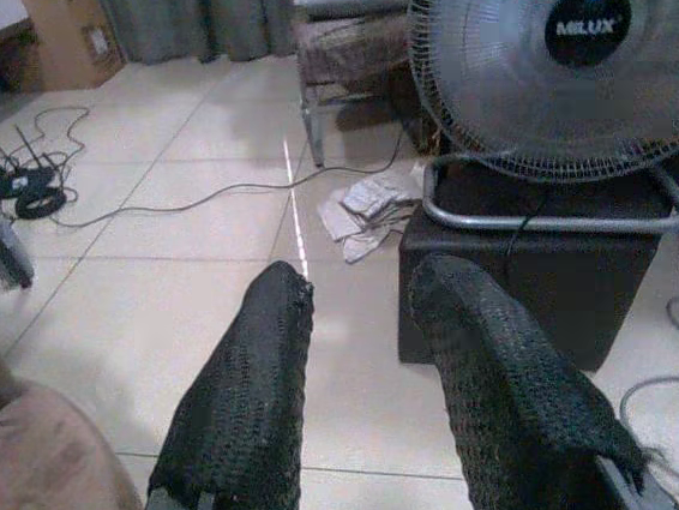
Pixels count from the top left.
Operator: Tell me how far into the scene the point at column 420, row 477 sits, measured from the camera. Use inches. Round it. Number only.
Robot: 32
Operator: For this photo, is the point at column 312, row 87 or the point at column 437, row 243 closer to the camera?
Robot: point at column 437, row 243
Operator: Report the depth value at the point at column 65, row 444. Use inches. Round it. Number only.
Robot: 21
